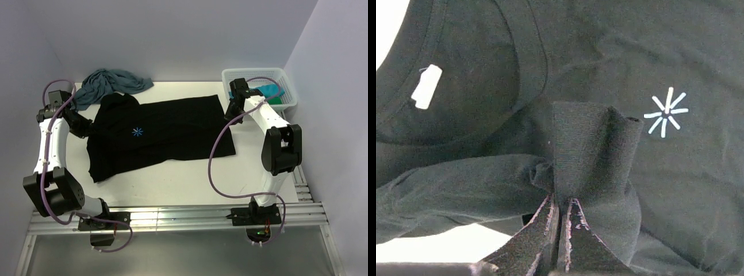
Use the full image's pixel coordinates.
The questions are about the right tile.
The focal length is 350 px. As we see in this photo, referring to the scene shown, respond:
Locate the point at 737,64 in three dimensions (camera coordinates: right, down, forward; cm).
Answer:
(18.3, -7.5, 35.5)

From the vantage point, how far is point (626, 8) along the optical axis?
28.9 centimetres

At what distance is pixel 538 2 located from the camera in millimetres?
267

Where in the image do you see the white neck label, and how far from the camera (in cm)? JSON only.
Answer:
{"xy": [427, 87], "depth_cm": 27.1}

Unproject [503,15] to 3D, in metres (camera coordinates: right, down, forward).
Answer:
(-0.040, -0.089, 0.264)

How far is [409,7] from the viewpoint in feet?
0.801

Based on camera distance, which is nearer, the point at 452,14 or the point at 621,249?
the point at 621,249

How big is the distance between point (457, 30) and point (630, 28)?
0.138m

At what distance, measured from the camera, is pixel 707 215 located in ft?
1.498

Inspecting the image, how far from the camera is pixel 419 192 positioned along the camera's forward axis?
0.254 meters

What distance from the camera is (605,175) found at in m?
0.144

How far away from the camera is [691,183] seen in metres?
0.415

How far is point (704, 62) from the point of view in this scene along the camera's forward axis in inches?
13.42

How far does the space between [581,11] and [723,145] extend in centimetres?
23.9

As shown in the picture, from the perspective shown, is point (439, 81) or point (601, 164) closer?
point (601, 164)

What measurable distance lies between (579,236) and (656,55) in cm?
25.7

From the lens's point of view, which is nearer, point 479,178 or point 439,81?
point 479,178

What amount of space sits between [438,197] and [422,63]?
9.8cm
